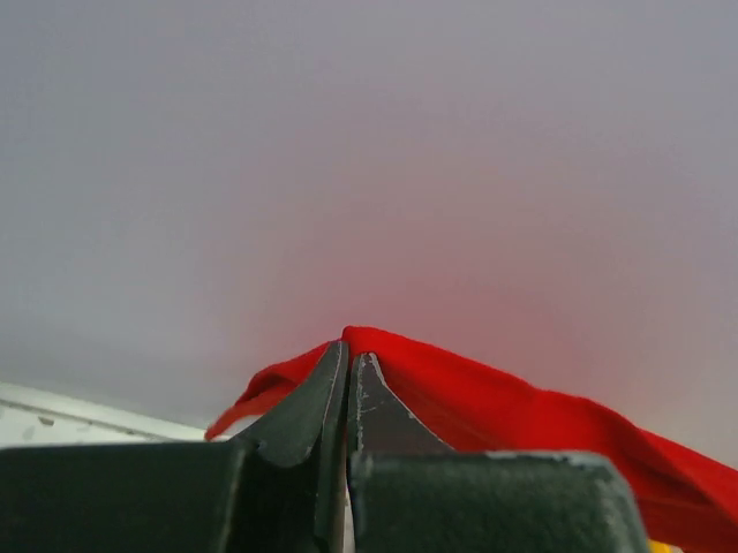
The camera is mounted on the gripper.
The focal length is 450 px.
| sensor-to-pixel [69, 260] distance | 391 millimeters |
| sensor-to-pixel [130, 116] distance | 308 millimeters |
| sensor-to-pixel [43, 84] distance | 292 millimeters |
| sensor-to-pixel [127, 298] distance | 424 millimeters |
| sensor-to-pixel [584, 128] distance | 327 millimeters |
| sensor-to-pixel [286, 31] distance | 278 millimeters |
